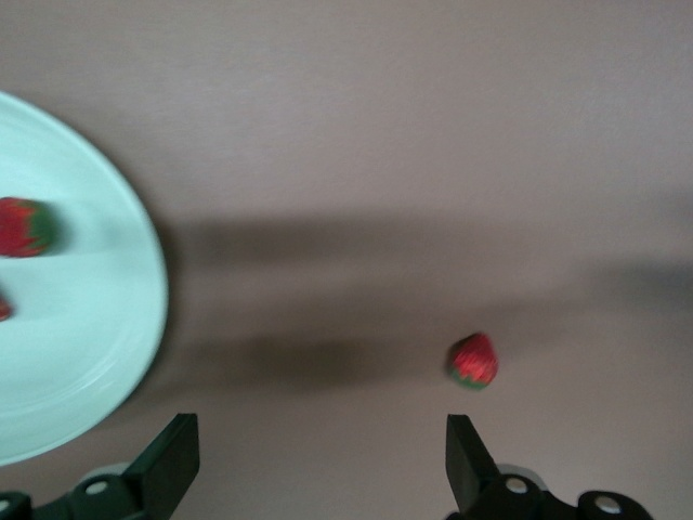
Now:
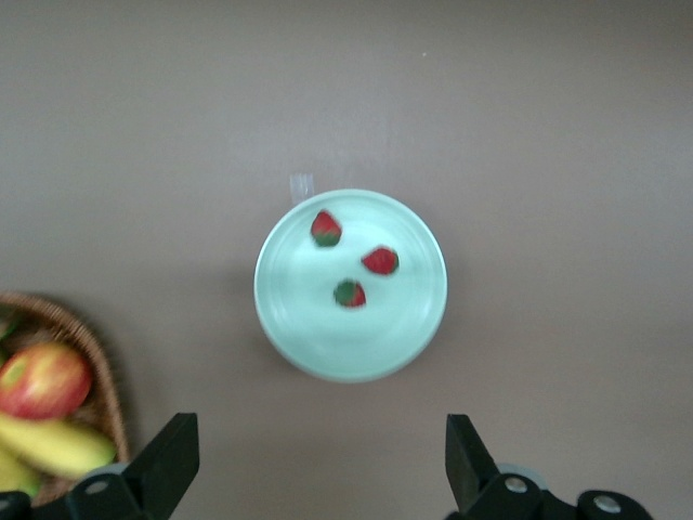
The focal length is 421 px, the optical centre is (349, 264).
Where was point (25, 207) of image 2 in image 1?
out of view
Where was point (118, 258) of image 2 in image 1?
out of view
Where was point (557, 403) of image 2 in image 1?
[402, 439]
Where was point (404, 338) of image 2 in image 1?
[104, 373]
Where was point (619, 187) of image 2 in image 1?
[482, 82]
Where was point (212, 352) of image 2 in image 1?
out of view
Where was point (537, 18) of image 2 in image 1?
out of view
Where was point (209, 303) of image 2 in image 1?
out of view
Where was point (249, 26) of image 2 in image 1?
out of view
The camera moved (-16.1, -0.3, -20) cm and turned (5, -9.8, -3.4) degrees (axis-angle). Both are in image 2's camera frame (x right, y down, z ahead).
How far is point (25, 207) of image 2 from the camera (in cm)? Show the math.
Same point in image 1: out of view, so can't triangulate
Estimated depth ≈ 42.6 cm
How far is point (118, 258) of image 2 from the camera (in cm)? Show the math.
Same point in image 1: out of view, so can't triangulate
Estimated depth ≈ 43.8 cm
